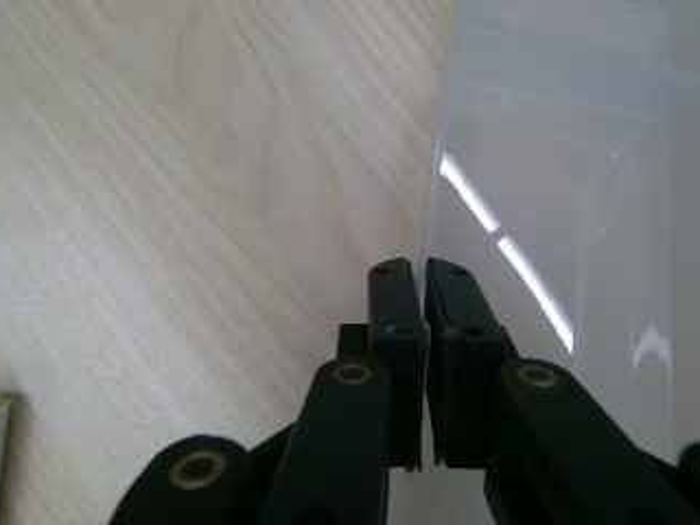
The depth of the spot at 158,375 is 4.7 inches.
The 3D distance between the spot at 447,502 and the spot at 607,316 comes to 2.2 inches.
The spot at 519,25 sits 6.0 inches from the camera.
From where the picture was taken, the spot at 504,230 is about 4.5 inches away.
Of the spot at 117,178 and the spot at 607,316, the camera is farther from the spot at 117,178.
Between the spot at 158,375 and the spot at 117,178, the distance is 2.1 inches.
